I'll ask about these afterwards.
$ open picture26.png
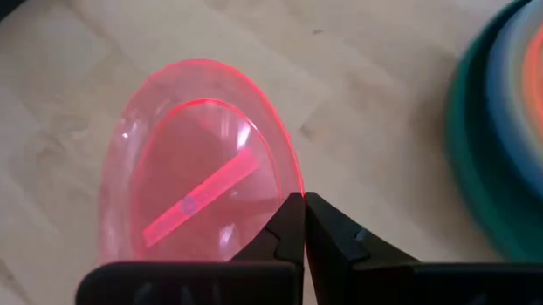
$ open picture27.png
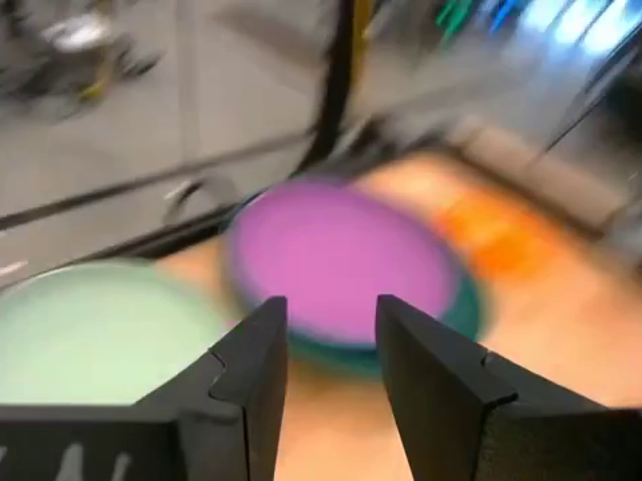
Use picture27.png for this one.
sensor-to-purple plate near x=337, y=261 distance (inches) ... 16.7
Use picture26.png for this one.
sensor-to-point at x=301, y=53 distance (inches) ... 10.1
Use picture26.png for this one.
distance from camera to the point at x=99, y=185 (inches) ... 9.3
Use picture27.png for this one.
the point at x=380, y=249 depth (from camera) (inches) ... 17.8
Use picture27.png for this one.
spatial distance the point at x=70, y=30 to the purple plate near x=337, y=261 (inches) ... 124.5
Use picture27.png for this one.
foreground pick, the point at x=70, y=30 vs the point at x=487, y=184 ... point at x=487, y=184
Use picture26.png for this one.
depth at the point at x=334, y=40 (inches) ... 10.1
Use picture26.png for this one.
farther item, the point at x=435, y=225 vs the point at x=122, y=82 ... point at x=122, y=82
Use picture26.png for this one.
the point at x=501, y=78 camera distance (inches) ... 7.2
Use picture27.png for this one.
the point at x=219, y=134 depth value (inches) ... 99.1
